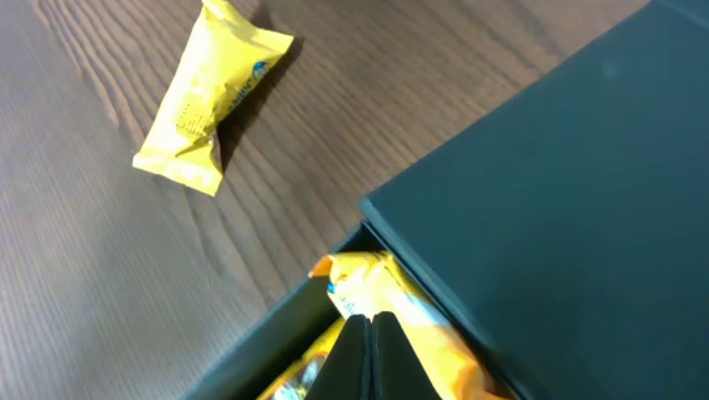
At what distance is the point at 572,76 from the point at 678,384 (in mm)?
118

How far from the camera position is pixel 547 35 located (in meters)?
0.215

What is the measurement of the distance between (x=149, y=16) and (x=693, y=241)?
1.250 ft

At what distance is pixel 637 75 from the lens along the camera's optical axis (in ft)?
0.562

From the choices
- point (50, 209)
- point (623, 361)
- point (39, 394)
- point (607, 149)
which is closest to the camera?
point (623, 361)

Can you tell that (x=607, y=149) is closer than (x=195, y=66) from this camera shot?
Yes

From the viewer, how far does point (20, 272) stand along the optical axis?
330 millimetres

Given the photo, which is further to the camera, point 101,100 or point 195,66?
point 101,100

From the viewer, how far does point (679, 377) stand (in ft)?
0.369

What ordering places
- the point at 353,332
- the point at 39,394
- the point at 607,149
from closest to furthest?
1. the point at 353,332
2. the point at 607,149
3. the point at 39,394

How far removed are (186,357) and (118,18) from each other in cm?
28.4

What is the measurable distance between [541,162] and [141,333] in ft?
0.835

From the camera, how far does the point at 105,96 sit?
339mm

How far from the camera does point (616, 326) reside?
120 mm

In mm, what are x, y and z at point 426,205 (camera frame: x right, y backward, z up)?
(24, -141, -2)

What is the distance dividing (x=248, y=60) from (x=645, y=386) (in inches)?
9.68

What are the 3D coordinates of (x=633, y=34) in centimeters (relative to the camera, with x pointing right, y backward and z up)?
(12.6, -18.4, 7.4)

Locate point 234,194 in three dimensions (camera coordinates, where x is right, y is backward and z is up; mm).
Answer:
(-75, -268, 4)

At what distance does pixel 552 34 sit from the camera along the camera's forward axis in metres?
0.214

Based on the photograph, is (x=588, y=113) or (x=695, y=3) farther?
(x=695, y=3)

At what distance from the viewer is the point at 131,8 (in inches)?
13.87

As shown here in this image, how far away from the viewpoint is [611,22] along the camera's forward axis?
8.05 inches

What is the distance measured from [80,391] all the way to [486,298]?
28.3 centimetres
